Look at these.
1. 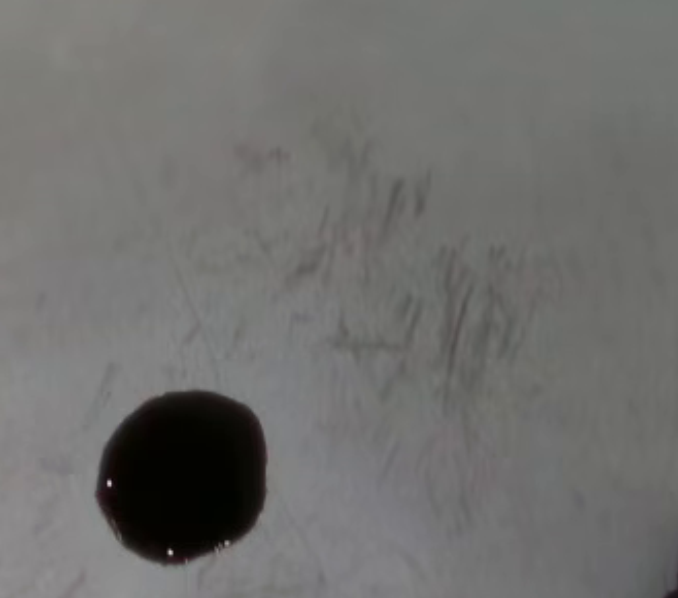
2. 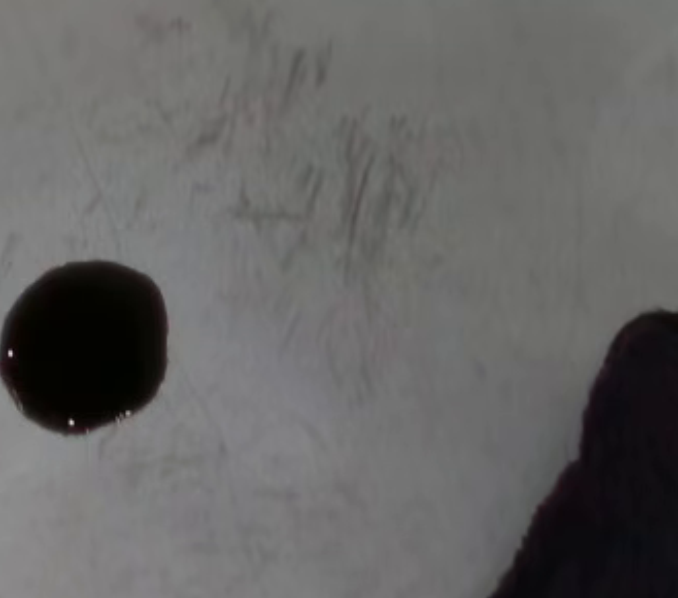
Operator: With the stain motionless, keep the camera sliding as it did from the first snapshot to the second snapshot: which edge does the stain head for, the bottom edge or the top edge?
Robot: The top edge
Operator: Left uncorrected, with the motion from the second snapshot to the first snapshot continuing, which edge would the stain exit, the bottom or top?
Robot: Bottom
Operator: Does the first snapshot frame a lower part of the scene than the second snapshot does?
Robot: No
